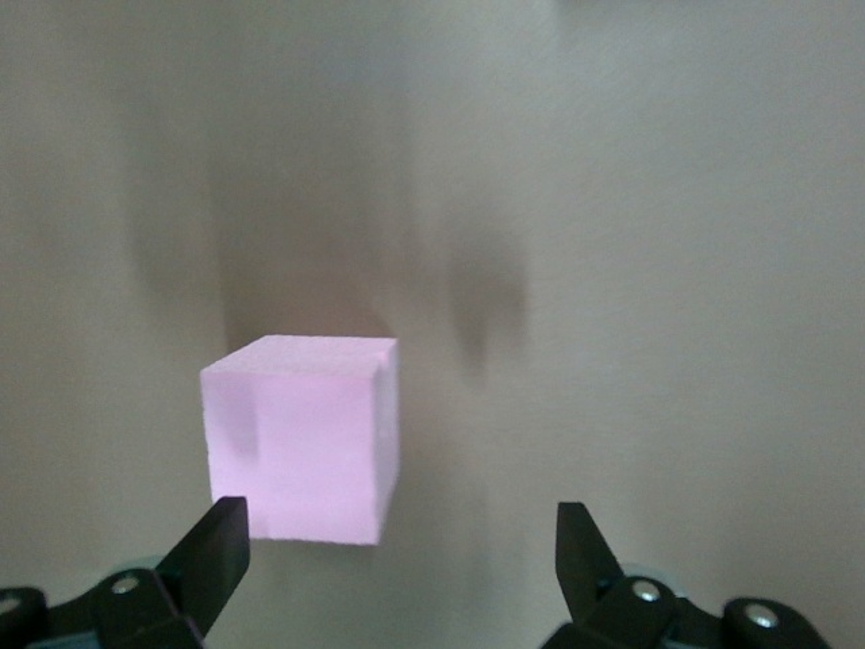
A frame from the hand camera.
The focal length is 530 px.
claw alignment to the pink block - 3.3 centimetres to the left, then 3.8 centimetres up
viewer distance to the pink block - 16.5 centimetres
